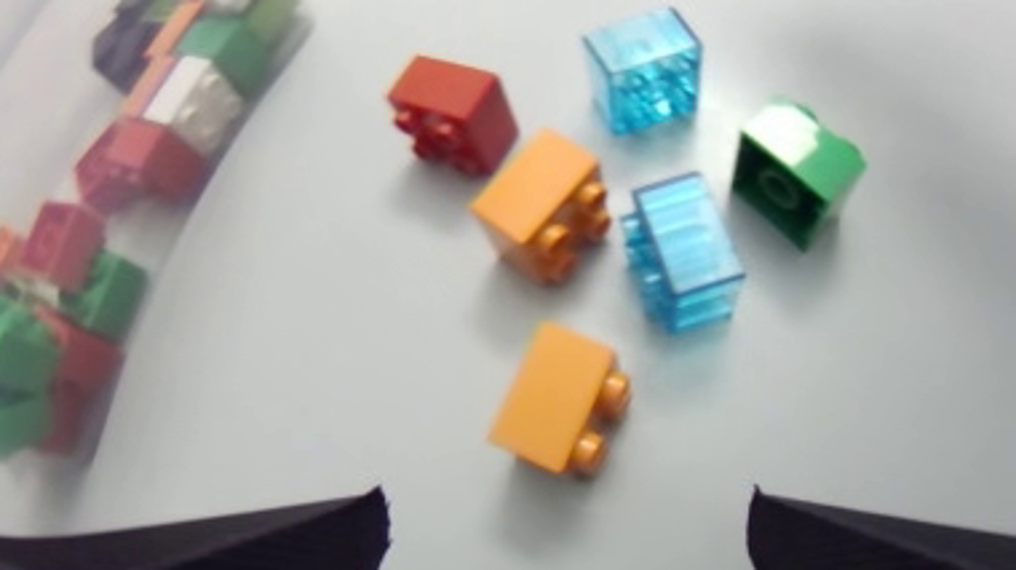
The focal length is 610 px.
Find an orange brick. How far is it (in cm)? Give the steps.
Location: (570, 392)
Opposite edges: (537, 463), (595, 340)
Size in the image = √((595 − 537)² + (463 − 340)²) = 136 px
True size ≈ 3.1 cm
Distance from the camera = focal length × true size / size in the image = 610 × 3.1 / 136 = 13.9 cm
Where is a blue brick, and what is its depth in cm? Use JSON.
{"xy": [648, 52], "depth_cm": 16.1}
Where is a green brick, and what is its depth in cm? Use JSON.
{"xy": [800, 164], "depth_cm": 14.4}
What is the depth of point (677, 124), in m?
0.187
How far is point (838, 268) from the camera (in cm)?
16.8
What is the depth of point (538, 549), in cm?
15.9
